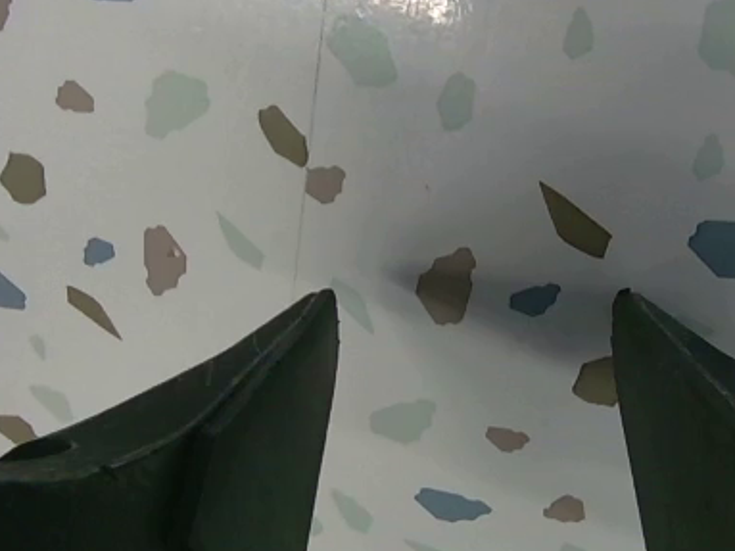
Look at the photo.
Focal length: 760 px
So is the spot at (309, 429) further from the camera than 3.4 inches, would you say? yes
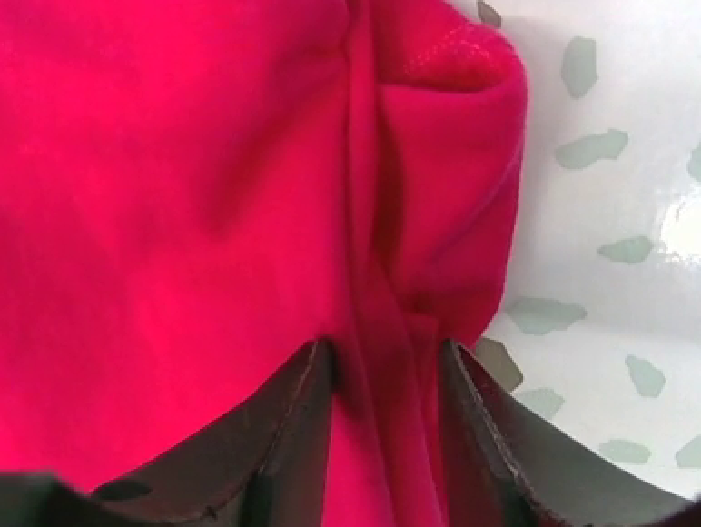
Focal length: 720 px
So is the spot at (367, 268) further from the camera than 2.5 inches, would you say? yes
